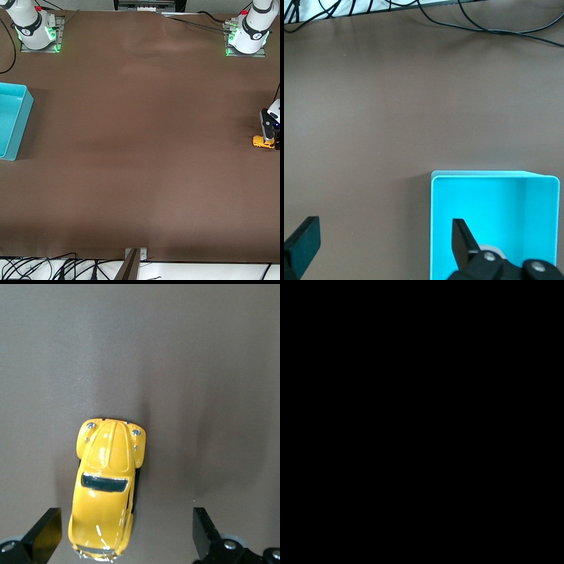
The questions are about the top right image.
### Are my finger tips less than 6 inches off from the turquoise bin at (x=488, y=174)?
no

